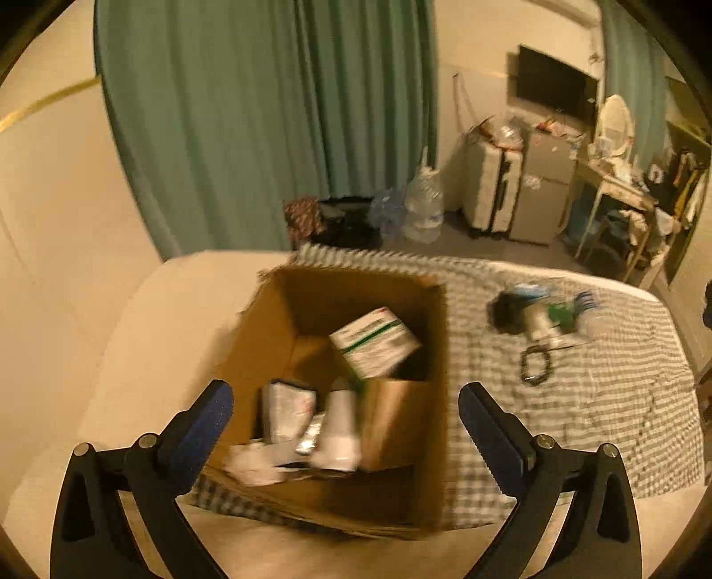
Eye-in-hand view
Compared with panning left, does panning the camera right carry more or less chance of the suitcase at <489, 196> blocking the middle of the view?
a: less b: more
b
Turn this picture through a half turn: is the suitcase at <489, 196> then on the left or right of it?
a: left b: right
a
